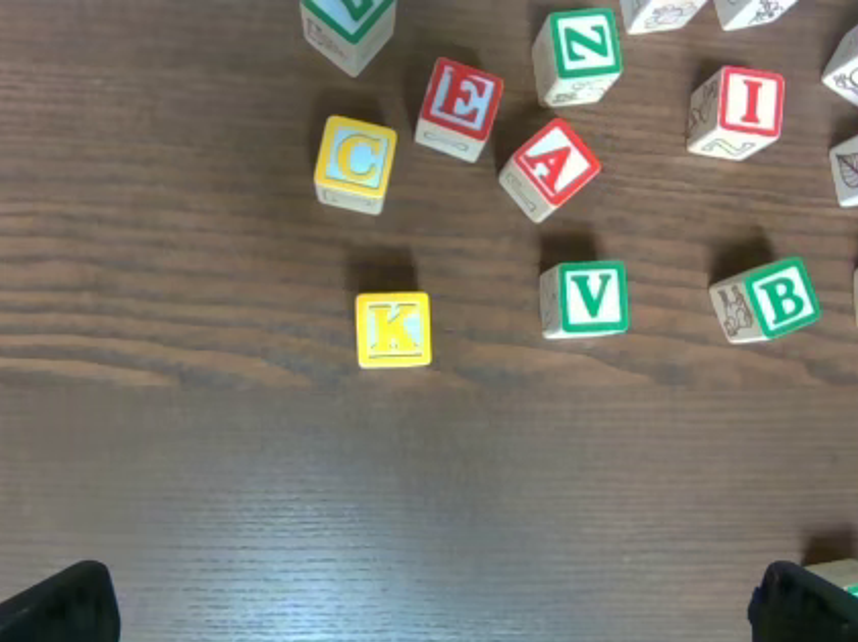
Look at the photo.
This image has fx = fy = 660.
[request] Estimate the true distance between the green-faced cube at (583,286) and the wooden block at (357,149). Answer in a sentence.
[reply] My estimate is 11 centimetres.
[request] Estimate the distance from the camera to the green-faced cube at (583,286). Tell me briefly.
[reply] 28 centimetres or so.
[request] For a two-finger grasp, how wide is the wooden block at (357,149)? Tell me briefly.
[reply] About 3 centimetres, judging by the image.
